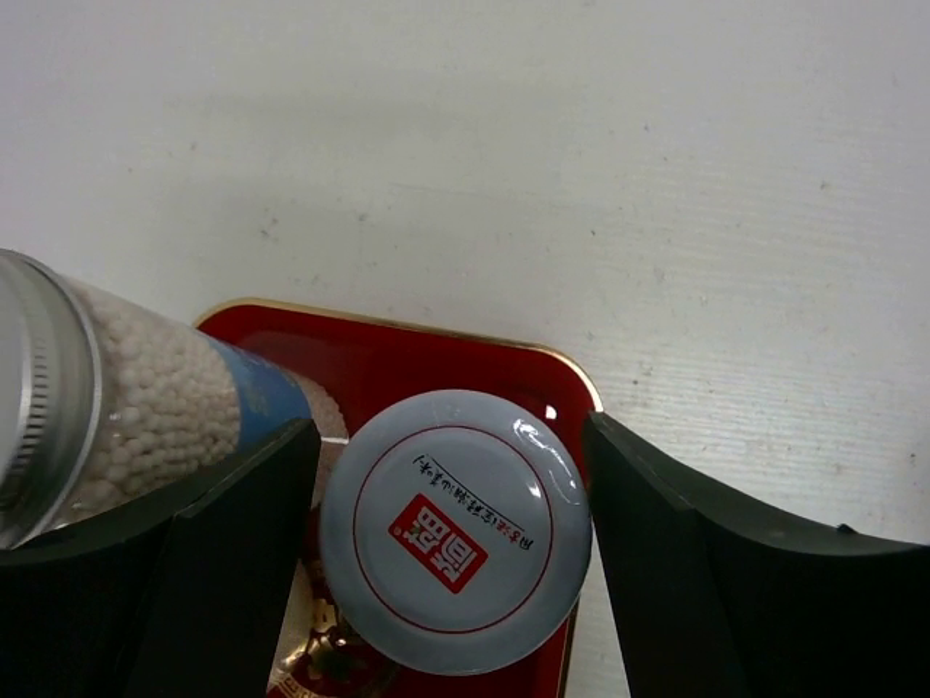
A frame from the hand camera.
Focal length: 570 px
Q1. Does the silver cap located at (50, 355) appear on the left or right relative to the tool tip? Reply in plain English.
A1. left

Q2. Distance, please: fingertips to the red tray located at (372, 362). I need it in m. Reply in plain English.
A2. I'd put it at 0.090 metres.

